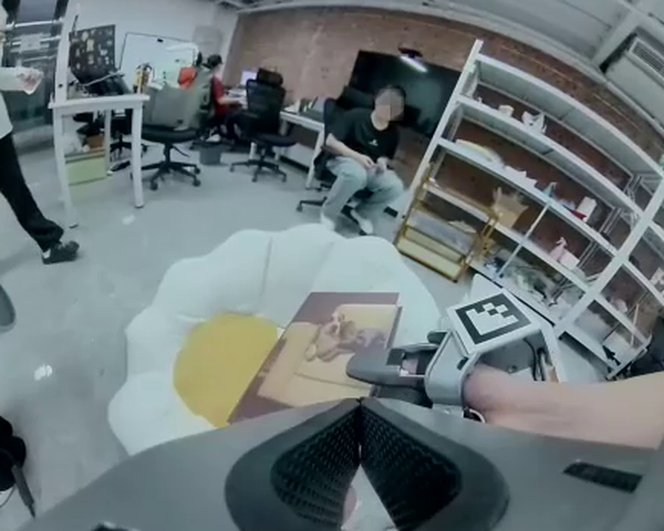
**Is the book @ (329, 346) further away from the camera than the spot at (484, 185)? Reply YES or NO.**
NO.

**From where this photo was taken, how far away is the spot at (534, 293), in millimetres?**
That's 1818mm.

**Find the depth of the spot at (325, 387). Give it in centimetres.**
Its depth is about 24.8cm.

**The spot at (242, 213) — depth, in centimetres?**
Looks like 184.2cm.

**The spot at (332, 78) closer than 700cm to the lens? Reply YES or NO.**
YES.

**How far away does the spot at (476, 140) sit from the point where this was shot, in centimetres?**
The depth is 211.2cm.

